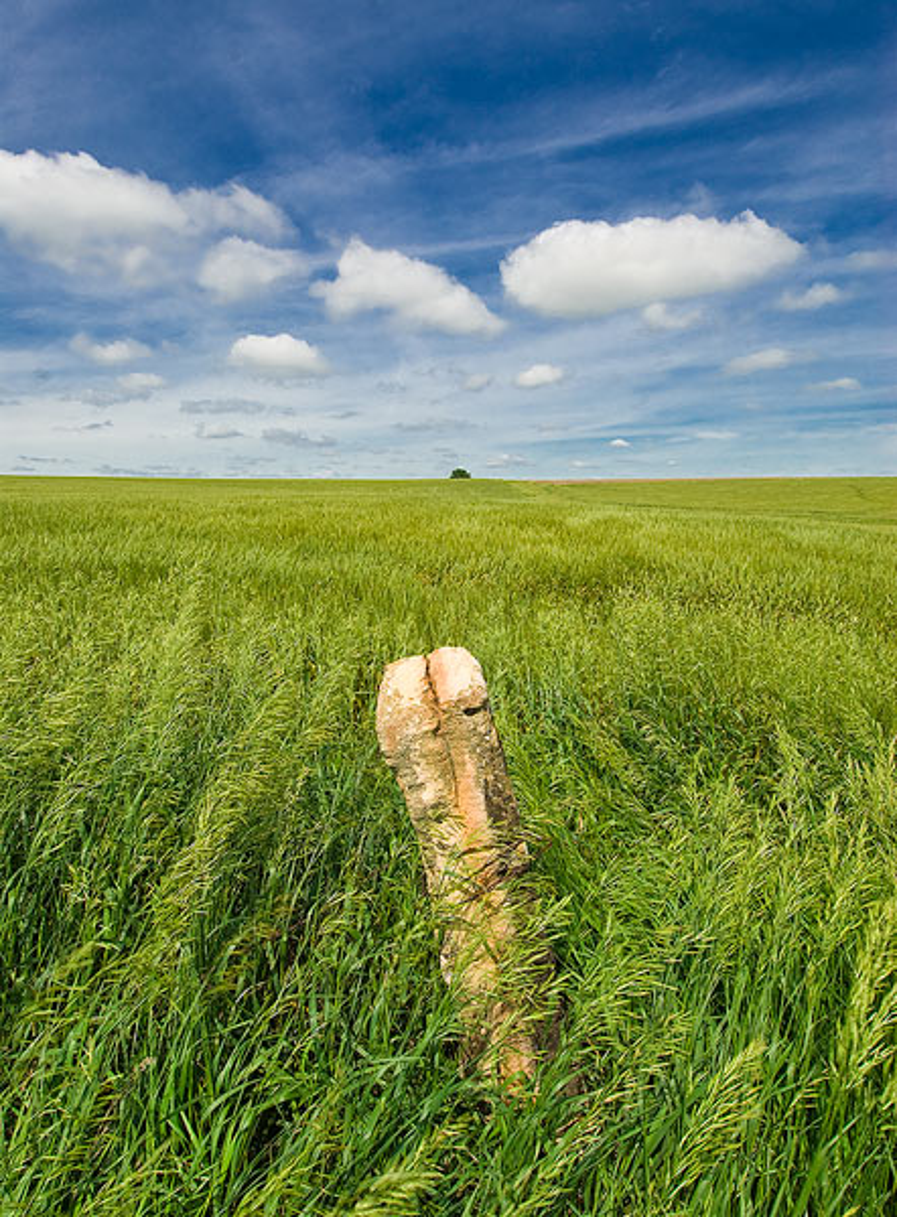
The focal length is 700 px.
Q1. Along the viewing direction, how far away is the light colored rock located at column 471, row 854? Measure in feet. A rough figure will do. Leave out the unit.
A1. 5

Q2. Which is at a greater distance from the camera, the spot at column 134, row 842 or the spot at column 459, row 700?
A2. spot at column 134, row 842

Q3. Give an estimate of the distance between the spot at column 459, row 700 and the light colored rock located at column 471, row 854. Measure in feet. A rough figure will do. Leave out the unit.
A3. 1

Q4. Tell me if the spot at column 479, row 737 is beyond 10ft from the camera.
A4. No

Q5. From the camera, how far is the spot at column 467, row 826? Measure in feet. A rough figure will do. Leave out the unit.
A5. 5

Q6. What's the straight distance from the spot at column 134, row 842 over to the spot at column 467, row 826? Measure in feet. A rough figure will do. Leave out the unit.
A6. 3

